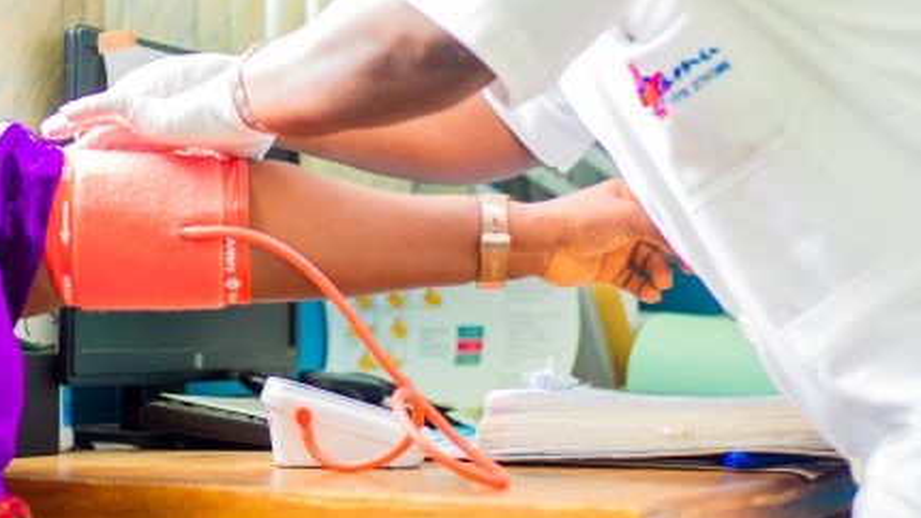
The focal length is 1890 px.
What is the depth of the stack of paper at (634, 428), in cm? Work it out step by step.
Edges: (477, 424), (812, 424)
True span ≈ 28.1 cm
Apparent span = 812 - 477 = 335 px
Distance from the camera = focal length × true span / apparent span = 1890 × 28.1 / 335 = 158.5 cm
